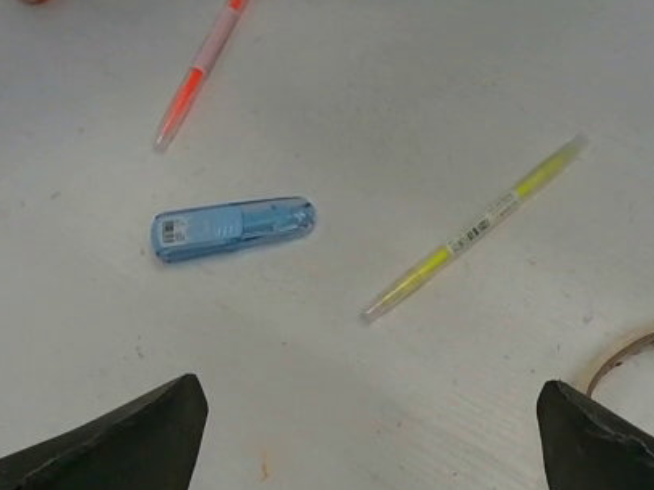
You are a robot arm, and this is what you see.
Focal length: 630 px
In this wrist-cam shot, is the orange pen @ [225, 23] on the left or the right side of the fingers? Left.
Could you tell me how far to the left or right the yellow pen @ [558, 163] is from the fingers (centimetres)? Approximately 9.3 centimeters to the right.
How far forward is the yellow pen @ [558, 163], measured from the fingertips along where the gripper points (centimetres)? 20.1 centimeters.
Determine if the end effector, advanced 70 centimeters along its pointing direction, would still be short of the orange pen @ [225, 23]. No
